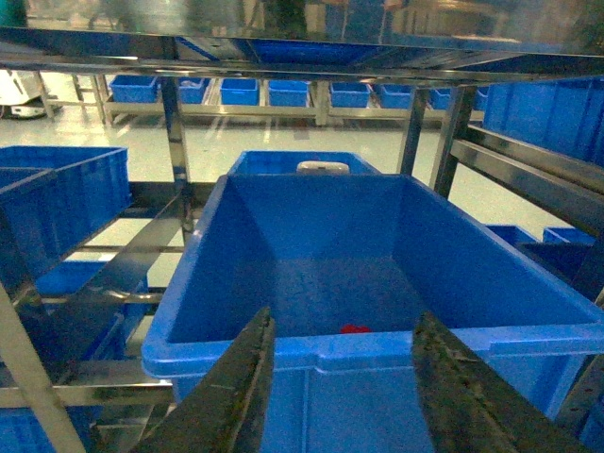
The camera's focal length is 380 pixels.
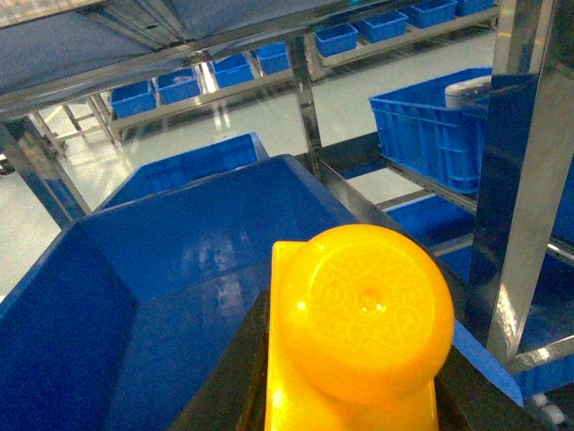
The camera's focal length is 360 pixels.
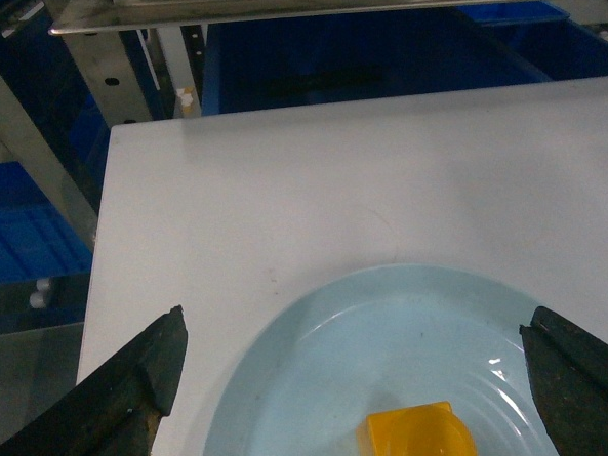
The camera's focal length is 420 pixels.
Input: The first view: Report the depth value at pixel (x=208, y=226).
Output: 44.3 cm
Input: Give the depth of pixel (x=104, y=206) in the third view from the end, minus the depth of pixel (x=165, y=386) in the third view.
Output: 85.3 cm
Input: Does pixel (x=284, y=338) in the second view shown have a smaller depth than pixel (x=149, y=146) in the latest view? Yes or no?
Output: yes
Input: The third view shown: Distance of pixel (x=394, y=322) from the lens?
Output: 20.2 cm
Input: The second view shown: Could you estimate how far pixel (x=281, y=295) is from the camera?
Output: 6.6 cm
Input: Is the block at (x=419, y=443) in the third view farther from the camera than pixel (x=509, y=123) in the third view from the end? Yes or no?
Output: no
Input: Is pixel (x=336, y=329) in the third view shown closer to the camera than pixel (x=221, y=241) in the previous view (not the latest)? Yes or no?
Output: yes
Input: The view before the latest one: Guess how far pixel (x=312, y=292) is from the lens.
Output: 6.2 cm
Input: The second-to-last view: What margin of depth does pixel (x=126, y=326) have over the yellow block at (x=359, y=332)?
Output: 48.6 cm
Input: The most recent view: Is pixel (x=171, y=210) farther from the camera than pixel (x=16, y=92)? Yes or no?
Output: no
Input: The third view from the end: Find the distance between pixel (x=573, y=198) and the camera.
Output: 61.4 cm
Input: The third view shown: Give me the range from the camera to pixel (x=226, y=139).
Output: 29.4 cm
